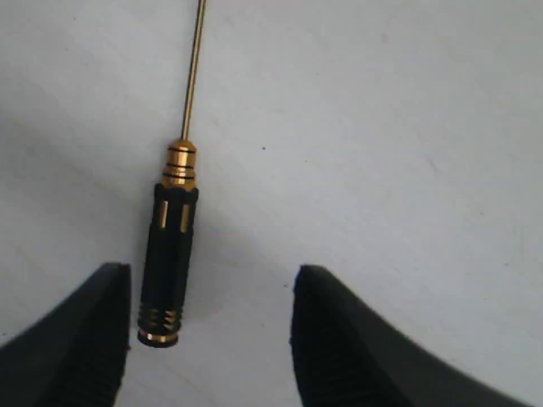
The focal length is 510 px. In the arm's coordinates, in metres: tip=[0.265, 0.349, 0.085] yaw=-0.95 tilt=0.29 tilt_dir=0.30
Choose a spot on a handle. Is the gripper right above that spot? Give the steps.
Handle: pixel (169, 254)
Going straight down, the gripper lands at: (188, 231)
Error right in the picture ≈ -0.007 m
Error up in the picture ≈ -0.008 m
Picture right, in the arm's axes = (cos(yaw), sin(yaw)) = (cos(-0.95), sin(-0.95)) = (0.582, -0.813)
Picture up, in the arm's axes = (-sin(yaw), cos(yaw)) = (0.813, 0.582)
Move = error right × picture right + error up × picture up = -0.007 × (0.582, -0.813) + (-0.008) × (0.813, 0.582) = (-0.011, 0.001) m
New position = tip + move = (0.265, 0.349) + (-0.011, 0.001) = (0.254, 0.350) m
Length of the move = √((-0.011)² + 0.001²) = 0.011 m
Lined up (within 0.02 m)? 0.011 < 0.02, so yes
